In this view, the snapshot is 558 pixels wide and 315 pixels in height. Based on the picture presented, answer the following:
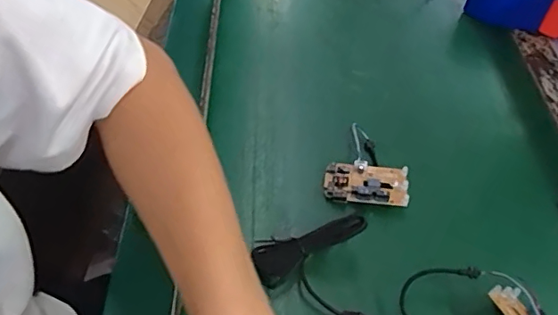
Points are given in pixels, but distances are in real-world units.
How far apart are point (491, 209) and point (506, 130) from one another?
0.127 m

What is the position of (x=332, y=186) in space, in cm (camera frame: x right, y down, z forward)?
(5.2, 2.6, 49.9)

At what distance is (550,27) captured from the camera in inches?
27.75

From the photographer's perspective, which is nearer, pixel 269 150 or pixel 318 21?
pixel 269 150

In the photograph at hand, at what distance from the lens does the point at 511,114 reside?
60.7 cm

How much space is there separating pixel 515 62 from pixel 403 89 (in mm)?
178

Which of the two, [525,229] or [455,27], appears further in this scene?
[455,27]

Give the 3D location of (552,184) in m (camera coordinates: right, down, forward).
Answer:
(0.289, 0.028, 0.534)

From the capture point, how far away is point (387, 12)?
2.402 feet

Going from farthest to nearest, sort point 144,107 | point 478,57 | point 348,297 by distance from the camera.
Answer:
point 478,57
point 348,297
point 144,107

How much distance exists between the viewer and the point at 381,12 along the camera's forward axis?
0.728 metres

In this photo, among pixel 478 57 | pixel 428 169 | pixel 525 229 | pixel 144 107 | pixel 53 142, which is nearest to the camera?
pixel 53 142

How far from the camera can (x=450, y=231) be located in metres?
0.497

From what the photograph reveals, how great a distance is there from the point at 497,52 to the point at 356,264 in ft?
1.306

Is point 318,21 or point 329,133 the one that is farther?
point 318,21

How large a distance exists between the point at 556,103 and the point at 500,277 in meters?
0.294

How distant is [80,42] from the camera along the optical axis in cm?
31.9

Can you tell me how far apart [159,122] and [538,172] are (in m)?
0.408

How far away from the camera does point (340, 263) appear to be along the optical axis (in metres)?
0.462

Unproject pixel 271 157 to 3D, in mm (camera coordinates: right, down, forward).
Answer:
(-7, -1, 529)

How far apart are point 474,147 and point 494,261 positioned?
0.481ft

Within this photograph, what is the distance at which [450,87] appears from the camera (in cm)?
63.1

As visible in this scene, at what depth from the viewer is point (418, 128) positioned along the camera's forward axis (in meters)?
0.585
